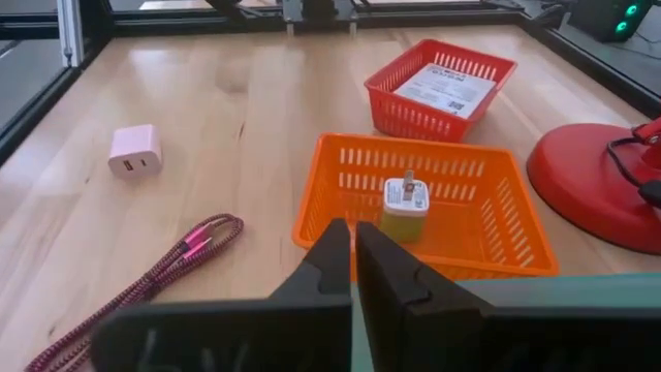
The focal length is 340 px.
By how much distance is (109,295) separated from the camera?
23.5cm

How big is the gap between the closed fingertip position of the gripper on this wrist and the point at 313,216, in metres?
0.127

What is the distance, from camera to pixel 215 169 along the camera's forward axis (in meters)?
0.330

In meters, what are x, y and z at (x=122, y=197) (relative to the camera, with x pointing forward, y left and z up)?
(0.301, 0.186, -0.011)

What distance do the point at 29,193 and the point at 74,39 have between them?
301mm

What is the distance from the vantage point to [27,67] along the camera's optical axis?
0.478 m

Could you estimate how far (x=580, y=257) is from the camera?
0.878ft

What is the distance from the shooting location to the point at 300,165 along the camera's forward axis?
337 millimetres

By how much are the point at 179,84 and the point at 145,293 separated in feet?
1.027

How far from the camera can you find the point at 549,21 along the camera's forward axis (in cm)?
58.5

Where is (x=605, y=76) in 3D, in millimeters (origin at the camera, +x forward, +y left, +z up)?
(462, -382, 150)

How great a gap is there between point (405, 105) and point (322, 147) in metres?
0.109

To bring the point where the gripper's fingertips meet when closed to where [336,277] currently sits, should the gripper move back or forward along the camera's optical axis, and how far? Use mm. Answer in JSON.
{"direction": "back", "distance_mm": 41}

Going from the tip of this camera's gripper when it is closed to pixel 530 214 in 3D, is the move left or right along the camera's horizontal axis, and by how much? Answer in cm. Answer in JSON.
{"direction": "right", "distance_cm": 12.3}

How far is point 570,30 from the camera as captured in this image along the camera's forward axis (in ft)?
9.932

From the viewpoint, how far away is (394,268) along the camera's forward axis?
74 millimetres

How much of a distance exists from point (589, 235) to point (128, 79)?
558 mm

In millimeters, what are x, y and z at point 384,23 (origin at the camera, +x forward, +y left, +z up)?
(606, -100, 293)

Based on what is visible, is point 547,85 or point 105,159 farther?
point 547,85

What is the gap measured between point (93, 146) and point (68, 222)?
10.8cm

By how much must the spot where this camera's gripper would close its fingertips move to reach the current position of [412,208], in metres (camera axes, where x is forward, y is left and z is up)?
(0.137, -0.050, 0.002)

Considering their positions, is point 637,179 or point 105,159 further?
point 105,159

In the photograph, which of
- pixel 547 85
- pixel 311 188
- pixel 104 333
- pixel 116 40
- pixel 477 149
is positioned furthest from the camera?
pixel 116 40

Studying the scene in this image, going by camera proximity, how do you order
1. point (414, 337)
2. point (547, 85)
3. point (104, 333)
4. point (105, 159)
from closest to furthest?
point (104, 333) → point (414, 337) → point (105, 159) → point (547, 85)

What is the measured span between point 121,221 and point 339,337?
302 millimetres

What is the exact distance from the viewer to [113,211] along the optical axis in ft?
0.950

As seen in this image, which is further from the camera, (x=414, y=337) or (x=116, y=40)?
(x=116, y=40)
